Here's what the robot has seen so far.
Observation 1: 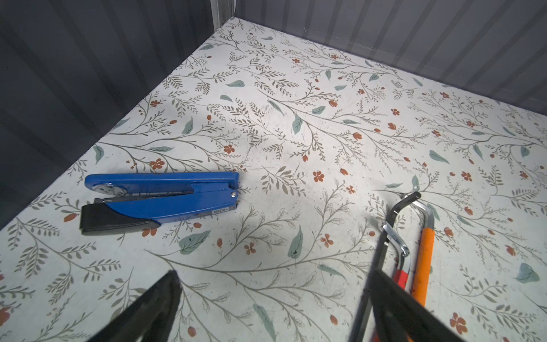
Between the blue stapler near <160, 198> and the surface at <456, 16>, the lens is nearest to the blue stapler near <160, 198>.
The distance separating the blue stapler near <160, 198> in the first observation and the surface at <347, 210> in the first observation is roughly 0.214 m.
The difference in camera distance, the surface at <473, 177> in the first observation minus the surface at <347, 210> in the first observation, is 0.051 m.
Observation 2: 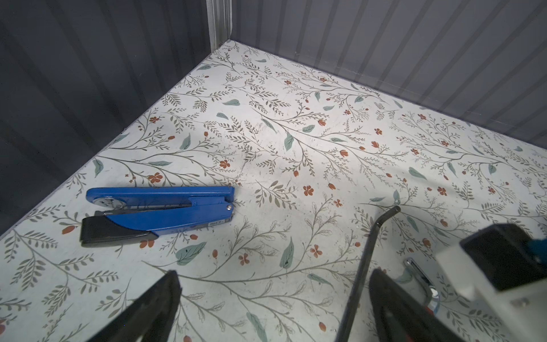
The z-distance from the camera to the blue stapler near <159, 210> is 0.205 m.
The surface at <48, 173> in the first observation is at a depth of 0.256 m.
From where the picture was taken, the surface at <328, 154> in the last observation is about 0.329 m away.
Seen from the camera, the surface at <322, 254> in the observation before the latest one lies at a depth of 0.213 m.
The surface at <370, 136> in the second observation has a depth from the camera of 0.373 m.
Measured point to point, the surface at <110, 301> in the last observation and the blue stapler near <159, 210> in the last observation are 0.086 m apart.
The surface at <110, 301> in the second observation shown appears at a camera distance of 0.181 m.
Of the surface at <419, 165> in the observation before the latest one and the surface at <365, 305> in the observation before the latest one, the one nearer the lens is the surface at <365, 305> in the observation before the latest one.
